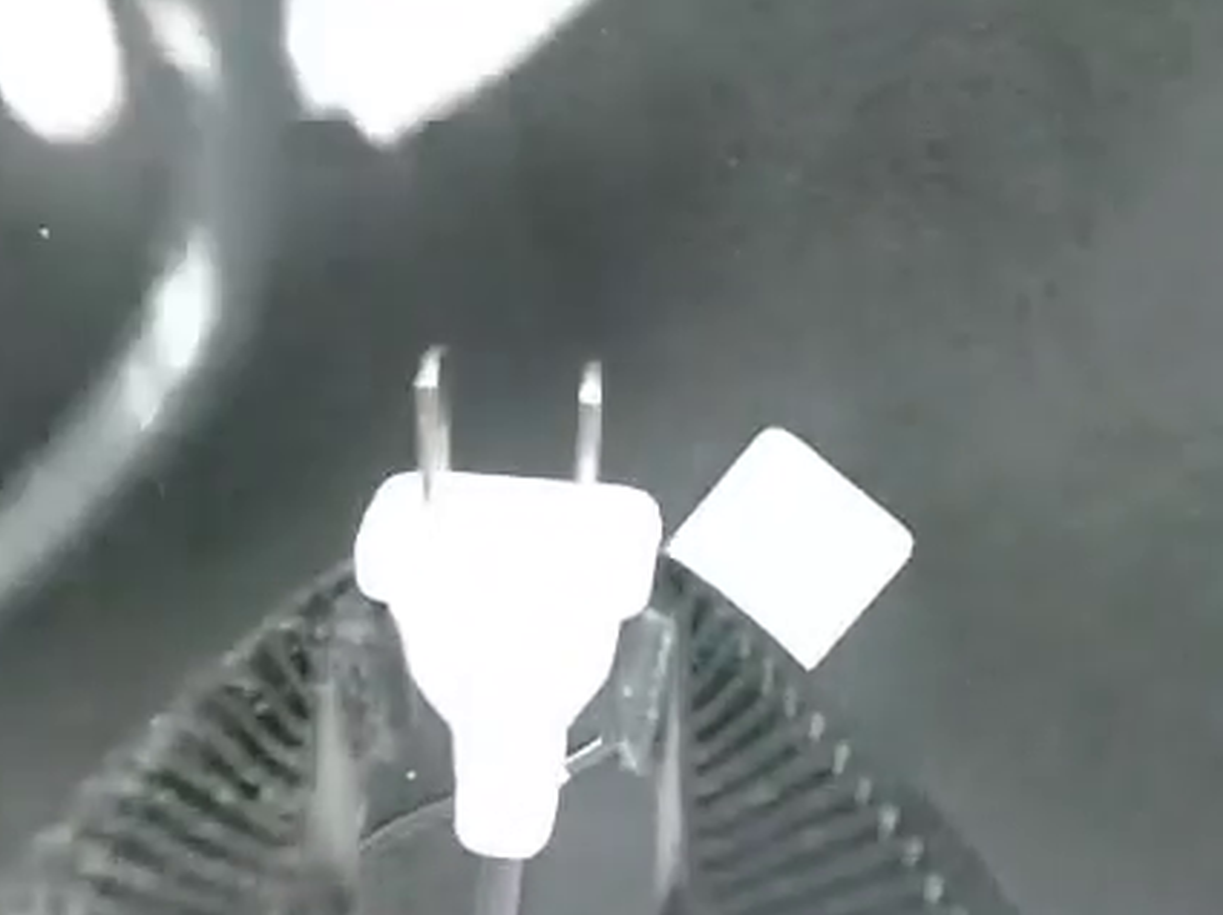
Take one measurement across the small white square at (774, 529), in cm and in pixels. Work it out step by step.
True span ≈ 3.7 cm
Edges: (716, 481), (867, 606)
Apparent span = √((867 − 716)² + (606 − 481)²) = 196 px
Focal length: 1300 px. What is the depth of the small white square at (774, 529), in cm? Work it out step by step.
Depth = focal length × true span ÷ apparent span = 1300 × 3.7 ÷ 196 = 24.5 cm
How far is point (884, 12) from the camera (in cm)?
22.2
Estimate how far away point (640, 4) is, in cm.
21.9
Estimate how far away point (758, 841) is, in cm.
9.3
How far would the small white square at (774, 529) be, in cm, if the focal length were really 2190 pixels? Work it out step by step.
Depth = focal length × true span ÷ apparent span = 2190 × 3.7 ÷ 196 = 41.3 cm
